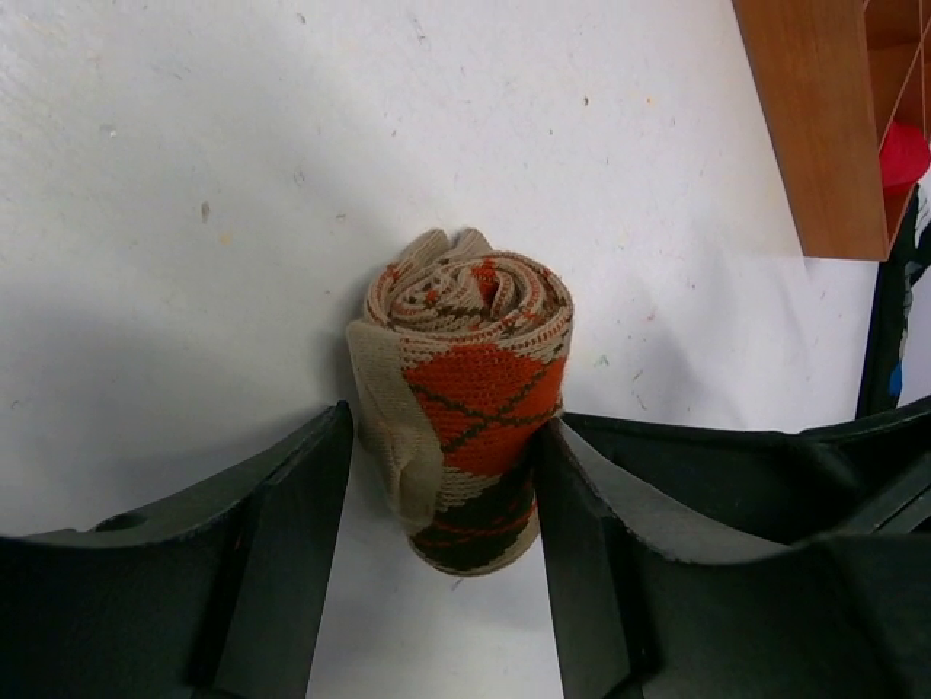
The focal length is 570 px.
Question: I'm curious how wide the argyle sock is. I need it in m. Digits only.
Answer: 0.049

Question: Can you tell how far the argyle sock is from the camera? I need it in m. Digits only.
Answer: 0.126

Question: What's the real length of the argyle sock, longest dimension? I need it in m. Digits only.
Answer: 0.098

